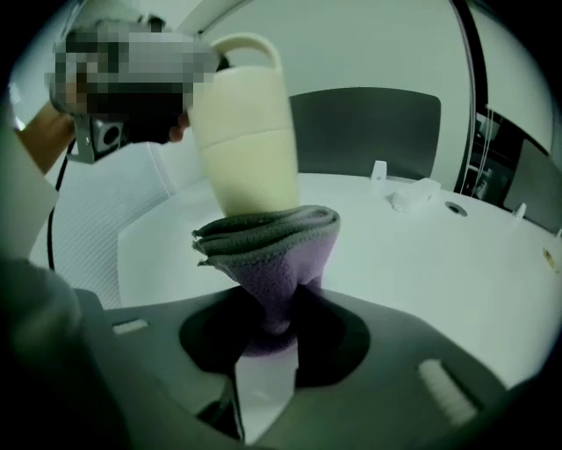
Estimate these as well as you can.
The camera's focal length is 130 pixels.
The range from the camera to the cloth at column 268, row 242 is 8 centimetres.
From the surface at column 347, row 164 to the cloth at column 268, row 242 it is 41 centimetres.
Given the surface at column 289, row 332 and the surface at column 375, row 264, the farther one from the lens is the surface at column 375, row 264.
